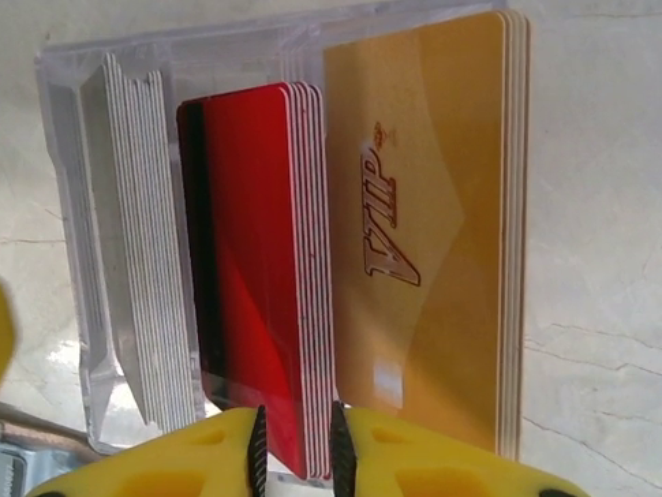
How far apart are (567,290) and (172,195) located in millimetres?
122

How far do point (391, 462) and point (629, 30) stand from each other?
14.0 centimetres

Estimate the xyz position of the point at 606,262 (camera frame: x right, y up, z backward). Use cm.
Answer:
(8.2, -0.4, -16.6)

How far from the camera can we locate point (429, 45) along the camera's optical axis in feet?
0.30

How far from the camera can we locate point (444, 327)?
10.3 centimetres

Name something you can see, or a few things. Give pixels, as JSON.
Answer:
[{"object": "clear plastic case", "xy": [71, 217]}]

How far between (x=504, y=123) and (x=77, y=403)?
17.4 cm

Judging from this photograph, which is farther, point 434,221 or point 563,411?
point 563,411

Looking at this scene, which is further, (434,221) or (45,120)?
(45,120)

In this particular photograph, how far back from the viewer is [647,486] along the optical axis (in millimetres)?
182

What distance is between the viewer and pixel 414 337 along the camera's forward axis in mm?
107

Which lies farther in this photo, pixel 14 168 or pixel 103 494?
pixel 14 168

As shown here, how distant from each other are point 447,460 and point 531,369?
0.11 m

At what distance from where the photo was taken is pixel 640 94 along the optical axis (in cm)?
15.5

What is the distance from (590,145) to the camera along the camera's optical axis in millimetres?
159

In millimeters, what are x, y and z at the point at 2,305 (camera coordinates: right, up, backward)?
(-64, -11, -100)

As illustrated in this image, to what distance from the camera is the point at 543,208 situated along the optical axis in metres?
0.16

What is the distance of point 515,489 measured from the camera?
6.5cm
